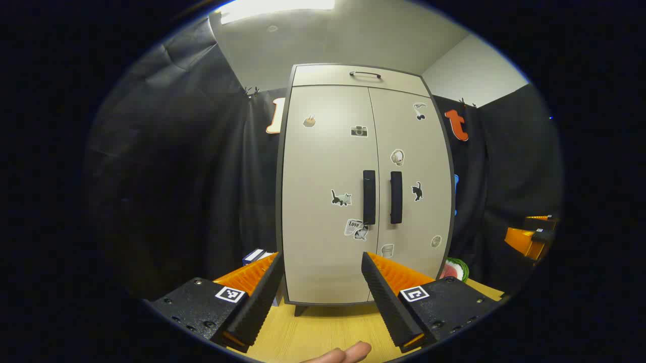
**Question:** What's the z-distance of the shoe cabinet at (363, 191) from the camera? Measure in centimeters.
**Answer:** 34.6

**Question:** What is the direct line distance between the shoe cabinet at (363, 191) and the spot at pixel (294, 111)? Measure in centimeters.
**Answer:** 30.2

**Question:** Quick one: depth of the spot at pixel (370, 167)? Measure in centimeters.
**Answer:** 37.9

